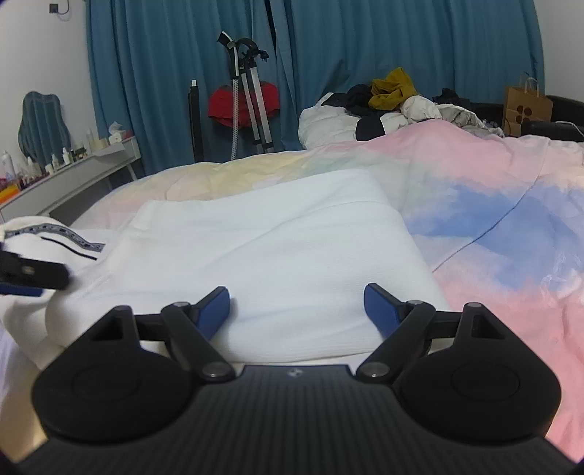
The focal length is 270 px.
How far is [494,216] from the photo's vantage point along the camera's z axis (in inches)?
11.20

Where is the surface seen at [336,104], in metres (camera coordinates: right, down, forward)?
(0.204, -0.657, 1.331)

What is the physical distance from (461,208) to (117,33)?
2083mm

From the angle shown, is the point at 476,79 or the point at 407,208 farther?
the point at 476,79

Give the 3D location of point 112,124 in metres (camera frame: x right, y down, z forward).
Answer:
(-1.265, -0.708, 1.444)

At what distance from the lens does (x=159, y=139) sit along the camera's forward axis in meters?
1.65

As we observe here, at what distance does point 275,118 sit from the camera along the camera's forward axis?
5.126ft

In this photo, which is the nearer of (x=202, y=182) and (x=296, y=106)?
(x=202, y=182)

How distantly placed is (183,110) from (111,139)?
0.56m

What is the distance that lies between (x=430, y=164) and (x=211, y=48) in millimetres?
1554

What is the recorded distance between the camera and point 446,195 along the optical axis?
337 millimetres

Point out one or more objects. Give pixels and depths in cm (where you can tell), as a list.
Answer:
- garment steamer stand (248,95): 136.8 cm
- paper bag (526,110)
- white desk (73,174): 107.9 cm
- flat white panel (277,255): 18.1 cm

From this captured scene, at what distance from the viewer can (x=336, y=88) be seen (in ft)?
4.77

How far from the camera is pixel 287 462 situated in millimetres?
35

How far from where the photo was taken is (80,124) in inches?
51.02

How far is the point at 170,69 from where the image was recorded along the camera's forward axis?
54.39 inches

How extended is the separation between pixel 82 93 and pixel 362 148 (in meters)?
1.91

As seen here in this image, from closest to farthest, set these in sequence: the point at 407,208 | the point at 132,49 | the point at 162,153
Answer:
the point at 407,208 < the point at 132,49 < the point at 162,153
